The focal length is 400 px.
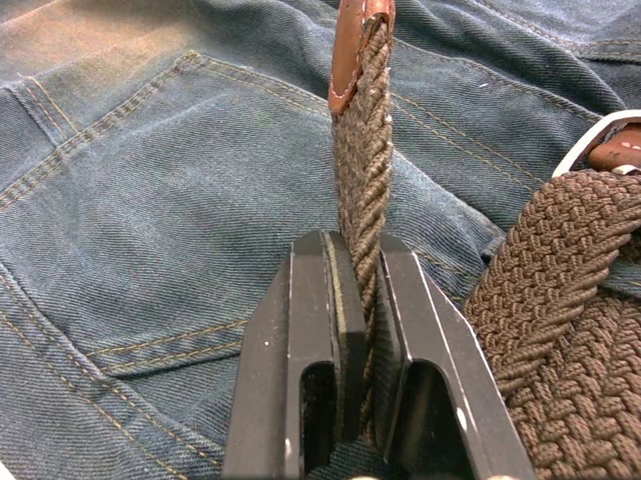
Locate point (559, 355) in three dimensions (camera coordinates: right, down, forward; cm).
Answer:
(5.2, 2.5, 8.4)

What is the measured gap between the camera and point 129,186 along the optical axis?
0.150m

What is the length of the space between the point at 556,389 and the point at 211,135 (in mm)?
143

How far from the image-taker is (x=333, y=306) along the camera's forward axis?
0.065 meters

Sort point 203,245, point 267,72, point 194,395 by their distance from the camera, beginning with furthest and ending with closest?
point 267,72
point 203,245
point 194,395

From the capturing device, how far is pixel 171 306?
11.8 centimetres

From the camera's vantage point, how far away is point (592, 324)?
87 millimetres

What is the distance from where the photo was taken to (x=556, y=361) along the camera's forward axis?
8.3cm

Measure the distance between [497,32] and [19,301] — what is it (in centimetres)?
22.1

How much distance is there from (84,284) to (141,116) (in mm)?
94

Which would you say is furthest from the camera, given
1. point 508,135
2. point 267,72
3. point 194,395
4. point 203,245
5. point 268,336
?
point 267,72

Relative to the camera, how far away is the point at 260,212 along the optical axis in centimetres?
13.0

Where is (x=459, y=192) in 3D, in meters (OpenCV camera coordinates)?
(0.050, -0.017, 0.141)

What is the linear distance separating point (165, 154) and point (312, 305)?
4.75 inches

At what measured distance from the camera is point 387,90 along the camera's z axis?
74mm

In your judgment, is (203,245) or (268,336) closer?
(268,336)

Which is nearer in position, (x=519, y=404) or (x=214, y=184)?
(x=519, y=404)

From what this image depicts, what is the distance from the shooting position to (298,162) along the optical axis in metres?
0.144

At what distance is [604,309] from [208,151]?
13.6cm

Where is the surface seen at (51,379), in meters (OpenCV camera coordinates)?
(-0.075, 0.039, 0.111)

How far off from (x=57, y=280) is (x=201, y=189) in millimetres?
55

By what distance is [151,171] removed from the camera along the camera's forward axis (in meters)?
0.154

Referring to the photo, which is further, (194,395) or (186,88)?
(186,88)
